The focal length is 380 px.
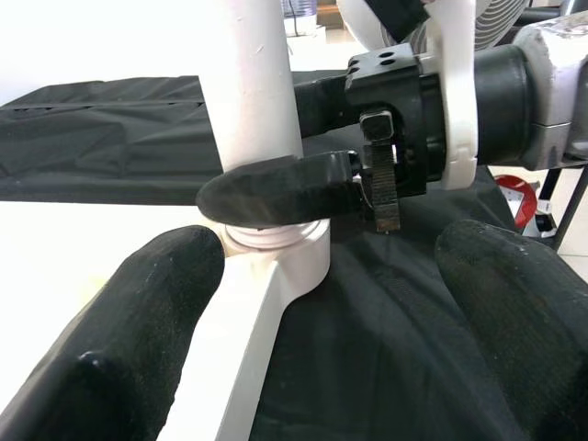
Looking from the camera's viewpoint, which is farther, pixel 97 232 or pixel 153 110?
pixel 153 110

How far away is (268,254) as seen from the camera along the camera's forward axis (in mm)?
183

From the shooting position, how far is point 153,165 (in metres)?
0.33

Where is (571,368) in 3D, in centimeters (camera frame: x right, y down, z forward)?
(4.4, 2.3, 5.9)

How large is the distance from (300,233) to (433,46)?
0.316ft

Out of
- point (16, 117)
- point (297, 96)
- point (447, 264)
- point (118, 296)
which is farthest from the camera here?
point (16, 117)

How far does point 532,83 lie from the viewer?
5.19 inches

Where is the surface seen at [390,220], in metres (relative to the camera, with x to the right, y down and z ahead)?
(0.036, -0.001, 0.143)

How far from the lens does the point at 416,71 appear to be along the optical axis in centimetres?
13.0

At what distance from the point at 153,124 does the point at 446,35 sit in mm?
351

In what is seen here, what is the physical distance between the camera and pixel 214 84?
6.37 inches

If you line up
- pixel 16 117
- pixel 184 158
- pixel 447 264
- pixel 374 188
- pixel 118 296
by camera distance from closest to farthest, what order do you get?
pixel 118 296 → pixel 447 264 → pixel 374 188 → pixel 184 158 → pixel 16 117

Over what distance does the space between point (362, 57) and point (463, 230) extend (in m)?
0.10

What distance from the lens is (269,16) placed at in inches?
5.97

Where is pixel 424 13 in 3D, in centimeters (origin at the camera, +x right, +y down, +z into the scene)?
(4.2, -6.8, 12.0)

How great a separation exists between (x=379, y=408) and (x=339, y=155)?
0.348 ft

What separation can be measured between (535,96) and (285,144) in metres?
0.10

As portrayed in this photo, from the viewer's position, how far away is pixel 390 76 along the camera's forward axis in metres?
0.13

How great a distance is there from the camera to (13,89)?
1.751 feet

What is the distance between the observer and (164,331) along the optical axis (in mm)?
66

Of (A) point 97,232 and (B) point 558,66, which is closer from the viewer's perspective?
(B) point 558,66

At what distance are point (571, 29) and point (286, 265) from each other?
0.15 meters

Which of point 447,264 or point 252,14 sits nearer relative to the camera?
point 447,264
